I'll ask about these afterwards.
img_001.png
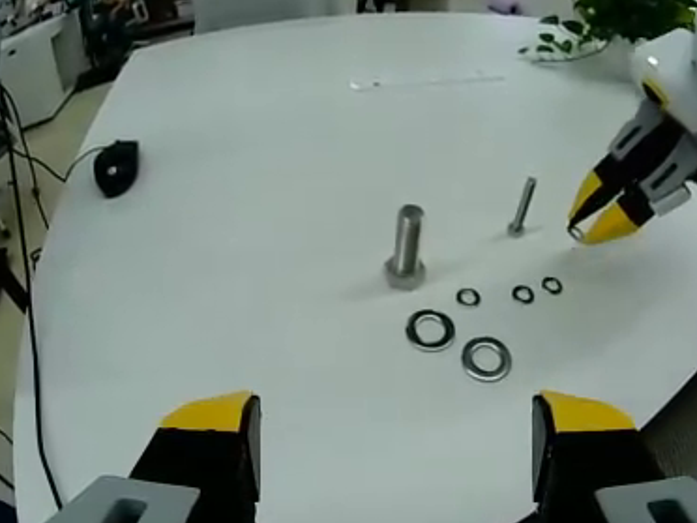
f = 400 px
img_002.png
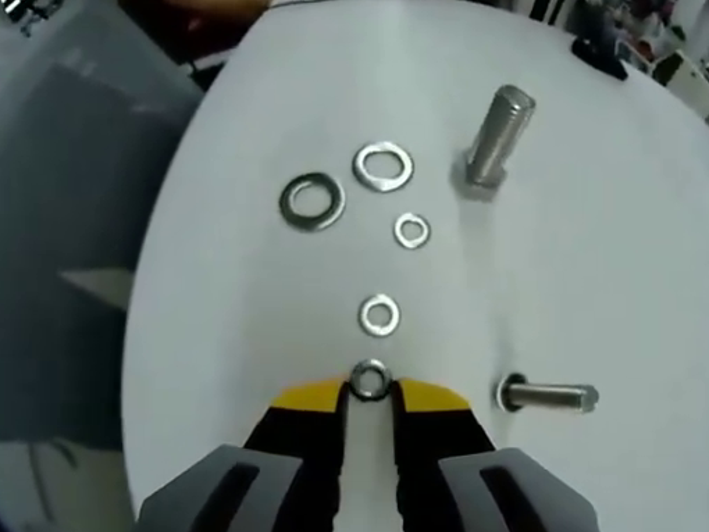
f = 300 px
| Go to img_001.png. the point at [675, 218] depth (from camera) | 15 inches |
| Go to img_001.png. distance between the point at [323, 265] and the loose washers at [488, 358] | 6 inches |
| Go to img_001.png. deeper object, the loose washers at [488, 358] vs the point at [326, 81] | the point at [326, 81] |
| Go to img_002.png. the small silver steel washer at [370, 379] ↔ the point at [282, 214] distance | 4 inches |
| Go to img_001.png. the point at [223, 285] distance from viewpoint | 12 inches |
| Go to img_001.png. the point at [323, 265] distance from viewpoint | 13 inches |
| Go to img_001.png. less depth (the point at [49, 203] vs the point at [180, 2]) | the point at [49, 203] |
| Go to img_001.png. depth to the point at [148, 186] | 16 inches |
